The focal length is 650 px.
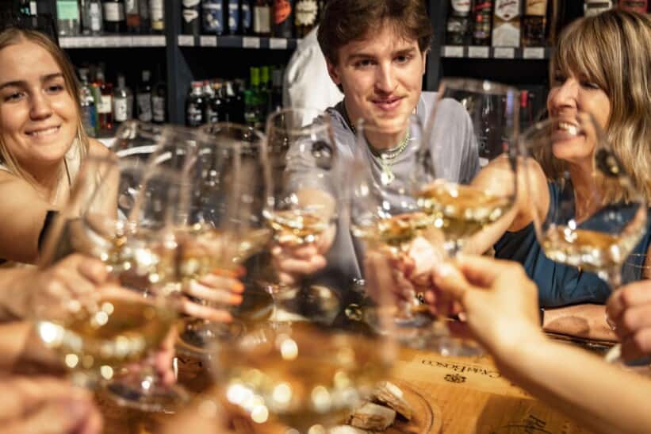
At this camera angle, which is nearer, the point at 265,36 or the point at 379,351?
the point at 379,351

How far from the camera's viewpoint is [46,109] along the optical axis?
6.24 feet

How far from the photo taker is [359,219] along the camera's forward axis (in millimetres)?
891

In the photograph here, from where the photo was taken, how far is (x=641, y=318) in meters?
0.91

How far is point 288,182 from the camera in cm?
93

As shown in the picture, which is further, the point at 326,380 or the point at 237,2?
the point at 237,2

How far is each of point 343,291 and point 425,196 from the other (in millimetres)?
423

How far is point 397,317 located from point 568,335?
63 centimetres

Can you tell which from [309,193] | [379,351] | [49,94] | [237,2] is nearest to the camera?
[379,351]

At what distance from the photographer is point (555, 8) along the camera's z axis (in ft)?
9.11

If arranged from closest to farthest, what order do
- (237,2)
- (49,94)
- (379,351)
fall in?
1. (379,351)
2. (49,94)
3. (237,2)

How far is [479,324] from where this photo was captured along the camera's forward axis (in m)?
0.77

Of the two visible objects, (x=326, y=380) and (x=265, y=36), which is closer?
(x=326, y=380)

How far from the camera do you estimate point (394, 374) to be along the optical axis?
3.47 ft

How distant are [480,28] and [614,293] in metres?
2.15

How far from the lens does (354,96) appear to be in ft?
6.45

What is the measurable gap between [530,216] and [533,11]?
1.33m

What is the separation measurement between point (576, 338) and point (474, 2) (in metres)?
2.04

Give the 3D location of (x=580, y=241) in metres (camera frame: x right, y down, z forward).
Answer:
(0.39, 0.04, 0.99)

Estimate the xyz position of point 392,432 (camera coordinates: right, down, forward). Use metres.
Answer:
(0.09, 0.30, 0.89)

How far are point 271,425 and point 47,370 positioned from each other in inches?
9.1

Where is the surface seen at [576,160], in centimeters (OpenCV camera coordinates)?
(36, -8, 94)

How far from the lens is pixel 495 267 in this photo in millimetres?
843
